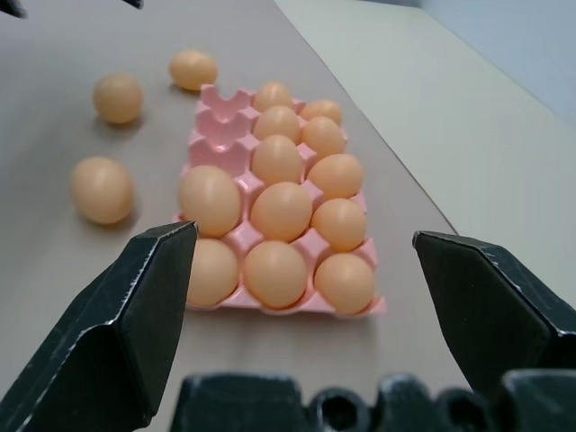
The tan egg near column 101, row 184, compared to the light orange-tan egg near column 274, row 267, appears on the left side in the image.
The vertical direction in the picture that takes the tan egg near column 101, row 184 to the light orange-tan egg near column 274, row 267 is down.
